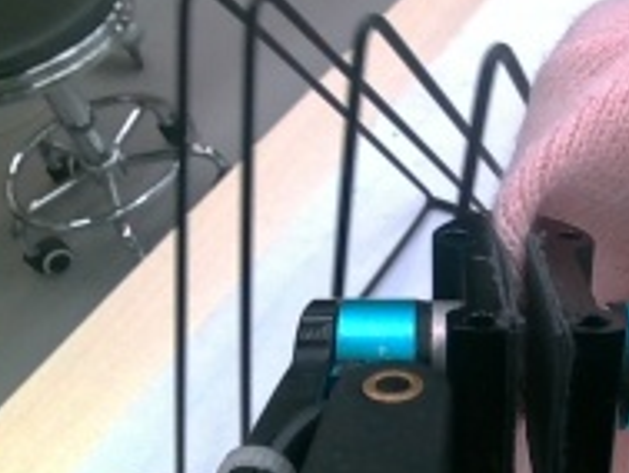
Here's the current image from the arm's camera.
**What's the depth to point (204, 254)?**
Depth: 40.3 centimetres.

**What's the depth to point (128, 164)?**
Depth: 130.0 centimetres.

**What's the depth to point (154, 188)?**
Depth: 131.8 centimetres.

